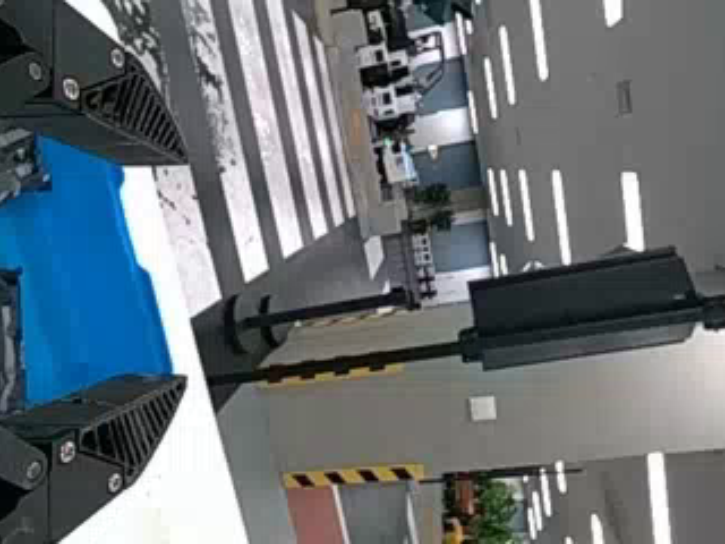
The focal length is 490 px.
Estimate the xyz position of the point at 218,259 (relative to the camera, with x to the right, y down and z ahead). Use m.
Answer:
(-0.727, -0.063, 2.459)

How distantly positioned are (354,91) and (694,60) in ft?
17.466

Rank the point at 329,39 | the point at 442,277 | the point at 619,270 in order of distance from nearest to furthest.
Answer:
the point at 619,270 → the point at 329,39 → the point at 442,277

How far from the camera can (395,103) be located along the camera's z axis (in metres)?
9.582

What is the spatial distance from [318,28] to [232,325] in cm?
492.3

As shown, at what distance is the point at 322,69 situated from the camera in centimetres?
601.5

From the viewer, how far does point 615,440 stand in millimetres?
2467

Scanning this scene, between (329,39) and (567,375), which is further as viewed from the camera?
(329,39)

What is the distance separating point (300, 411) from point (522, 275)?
1489mm

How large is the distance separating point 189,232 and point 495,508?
9.770 meters

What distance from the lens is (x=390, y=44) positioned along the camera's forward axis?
9.792m

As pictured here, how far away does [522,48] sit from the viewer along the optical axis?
7.290m

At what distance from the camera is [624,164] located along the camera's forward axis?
4.255 m

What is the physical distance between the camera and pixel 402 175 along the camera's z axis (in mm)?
9861

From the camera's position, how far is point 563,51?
5432mm

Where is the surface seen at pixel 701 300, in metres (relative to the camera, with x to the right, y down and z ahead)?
(1.098, 0.092, 1.603)

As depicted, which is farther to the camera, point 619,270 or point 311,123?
point 311,123

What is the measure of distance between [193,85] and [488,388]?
2148 millimetres

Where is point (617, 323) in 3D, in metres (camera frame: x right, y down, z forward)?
(0.831, 0.167, 1.612)

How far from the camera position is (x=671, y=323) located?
5.195 feet

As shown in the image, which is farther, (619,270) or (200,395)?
(619,270)

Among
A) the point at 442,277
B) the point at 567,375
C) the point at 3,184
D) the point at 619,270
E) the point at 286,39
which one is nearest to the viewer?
the point at 3,184

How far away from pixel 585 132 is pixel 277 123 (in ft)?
10.710
